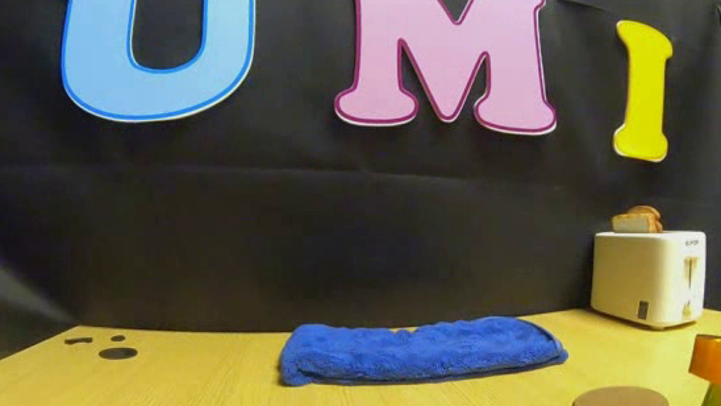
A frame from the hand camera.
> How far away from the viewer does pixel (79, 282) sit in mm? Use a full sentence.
Pixel (79, 282) appears at a camera distance of 526 millimetres.
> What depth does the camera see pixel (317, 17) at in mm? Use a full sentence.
Looking through the camera, pixel (317, 17) is about 560 millimetres away.
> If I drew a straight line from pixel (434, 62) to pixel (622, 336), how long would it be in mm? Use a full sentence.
Taking depth into account, pixel (434, 62) and pixel (622, 336) are 534 millimetres apart.
